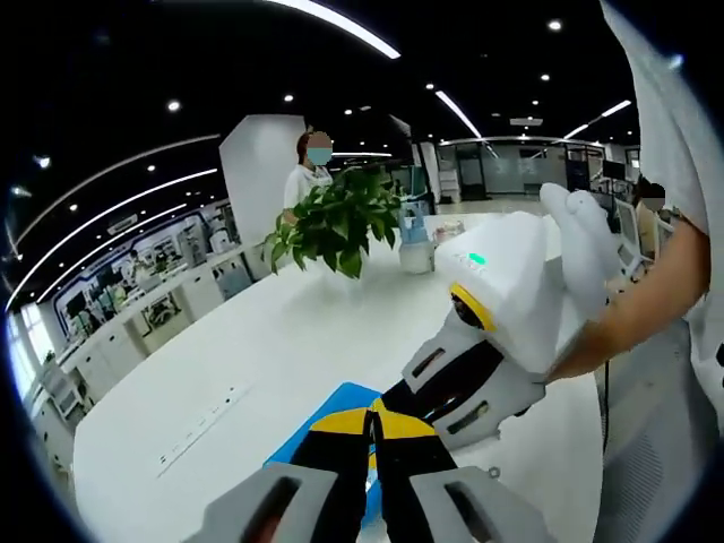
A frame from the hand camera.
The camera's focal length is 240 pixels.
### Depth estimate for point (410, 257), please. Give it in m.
0.660 m

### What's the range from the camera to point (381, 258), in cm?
87.7 cm

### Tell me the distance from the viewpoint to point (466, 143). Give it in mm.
4191 mm

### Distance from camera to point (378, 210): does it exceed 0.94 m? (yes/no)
no

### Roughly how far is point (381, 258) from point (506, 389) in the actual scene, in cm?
78.9 cm

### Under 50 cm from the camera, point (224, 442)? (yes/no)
yes

